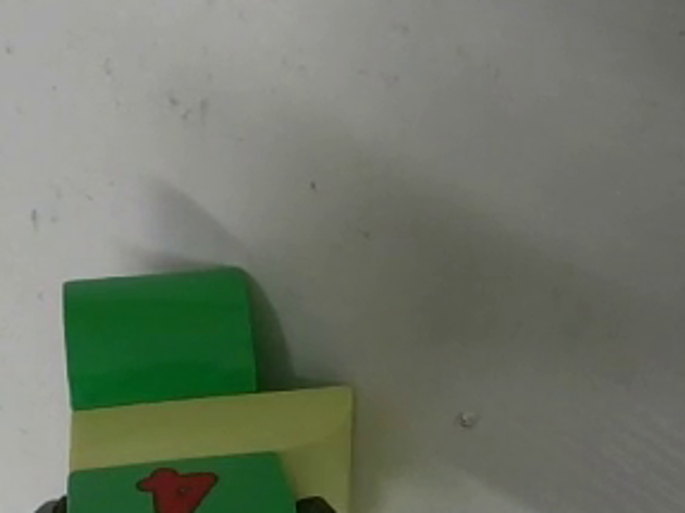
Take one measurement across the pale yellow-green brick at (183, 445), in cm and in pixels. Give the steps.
Real span ≈ 4.5 cm
Edge pixels: (72, 442), (352, 451)
Apparent span = √((352 − 72)² + (451 − 442)²) = 280 px
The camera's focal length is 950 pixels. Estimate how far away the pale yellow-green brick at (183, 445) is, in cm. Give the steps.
Depth = focal length × real span ÷ apparent span = 950 × 4.5 ÷ 280 = 15.3 cm
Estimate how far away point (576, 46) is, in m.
0.116
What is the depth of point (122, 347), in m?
0.159
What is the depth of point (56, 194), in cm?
19.5
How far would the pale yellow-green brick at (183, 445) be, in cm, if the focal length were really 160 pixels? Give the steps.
Depth = focal length × real span ÷ apparent span = 160 × 4.5 ÷ 280 = 2.6 cm
